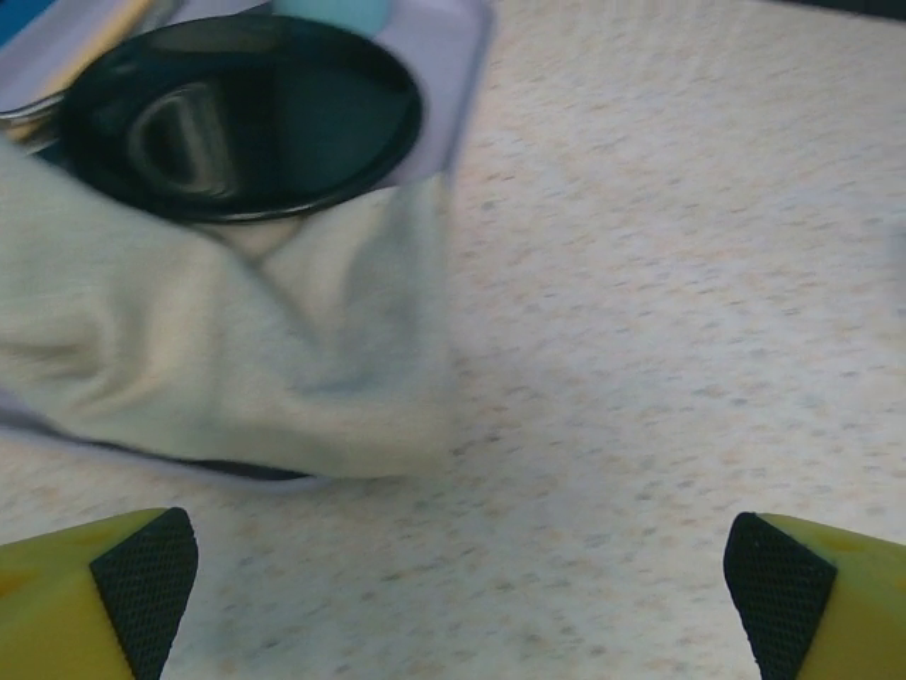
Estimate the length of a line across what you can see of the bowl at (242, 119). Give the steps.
Physical size ≈ 14.6 cm
Opposite edges: (59, 138), (420, 98)
Apparent size = √((420 - 59)² + (138 - 98)²) = 363 px
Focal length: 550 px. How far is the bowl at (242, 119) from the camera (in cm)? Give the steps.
Distance = focal length × physical size / apparent size = 550 × 14.6 / 363 = 22.1 cm
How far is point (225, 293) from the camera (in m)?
0.166
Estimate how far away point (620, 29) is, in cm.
33.8
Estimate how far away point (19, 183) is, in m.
0.171
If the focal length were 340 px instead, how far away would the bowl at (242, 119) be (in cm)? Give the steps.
Distance = focal length × physical size / apparent size = 340 × 14.6 / 363 = 13.7 cm
